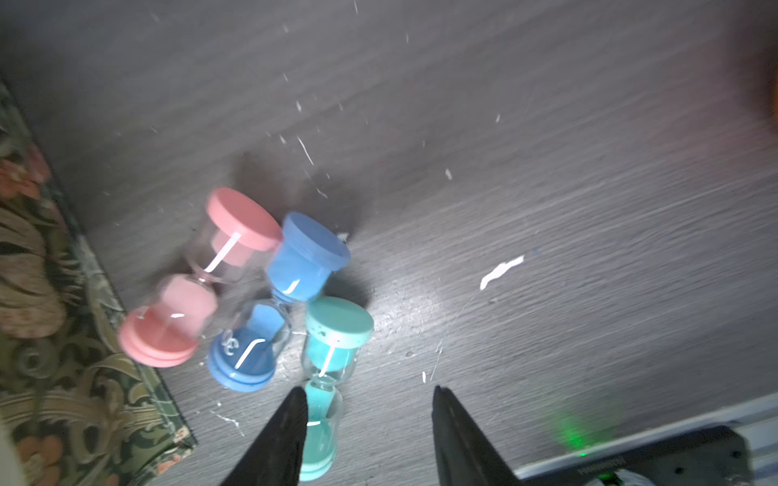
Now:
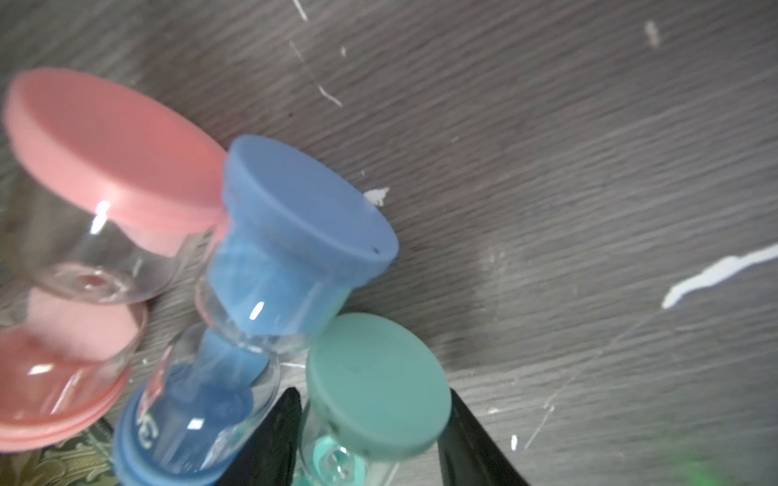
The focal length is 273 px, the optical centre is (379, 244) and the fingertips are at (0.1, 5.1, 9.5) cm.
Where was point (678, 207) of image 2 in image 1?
[475, 241]
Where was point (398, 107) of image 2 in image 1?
[352, 199]
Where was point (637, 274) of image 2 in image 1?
[465, 273]
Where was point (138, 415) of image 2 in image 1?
[225, 341]
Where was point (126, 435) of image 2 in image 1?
[216, 352]
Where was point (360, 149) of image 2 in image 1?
[335, 216]
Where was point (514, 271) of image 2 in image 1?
[410, 272]
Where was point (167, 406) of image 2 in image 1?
[243, 333]
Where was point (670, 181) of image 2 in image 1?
[469, 230]
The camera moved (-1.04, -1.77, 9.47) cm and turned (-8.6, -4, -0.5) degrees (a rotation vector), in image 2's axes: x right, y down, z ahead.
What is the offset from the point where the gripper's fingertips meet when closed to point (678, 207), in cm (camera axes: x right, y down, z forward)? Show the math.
In image 1: (475, 241)
Lens distortion: small
Corrected for the turn = (475, 241) rotated by (8.6, 4, 0.5) degrees = (499, 200)
Parallax in x = 499 - 678 = -179 px
Pixels from centre = 499 - 379 = 120 px
Depth = (focal length * move right - pixels from centre * move ahead) / parallax = (273 * (-1.04) - 120 * 9.47) / (-179) = (-283.92 - 1136.4) / (-179) = -1420.32 / (-179) = 7.9 cm
Right of the camera = (x - centre x) * depth / focal length = (678 - 379) * 7.9 / 273 = 8.7 cm
Down from the camera = (y - centre y) * depth / focal length = (207 - 244) * 7.9 / 273 = -1.1 cm
From the fingertips = (right, down, depth) - fingertips = (8.7, -1.1, 7.9) - (0.1, 5.1, 9.5) = (8.6, -6.2, -1.6) cm
If I closed now, would that point be between the fingertips? no
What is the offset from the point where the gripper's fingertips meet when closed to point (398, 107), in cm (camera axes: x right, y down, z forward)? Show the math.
In image 1: (352, 199)
Lens distortion: small
Corrected for the turn = (352, 199) rotated by (8.6, 4, 0.5) degrees = (371, 156)
Parallax in y = 156 - 107 = 49 px
Pixels from centre = 156 - 244 = -88 px
Depth = (focal length * move down - pixels from centre * move ahead) / parallax = (273 * (-1.77) - (-88) * 9.47) / 49 = (-483.21 - (-833.36)) / 49 = 350.15 / 49 = 7.1 cm
Right of the camera ~ 0.5 cm
Down from the camera ~ -3.3 cm
From the fingertips = (right, down, depth) - fingertips = (0.5, -3.3, 7.1) - (0.1, 5.1, 9.5) = (0.4, -8.4, -2.4) cm
If I closed now, would that point be between the fingertips? no
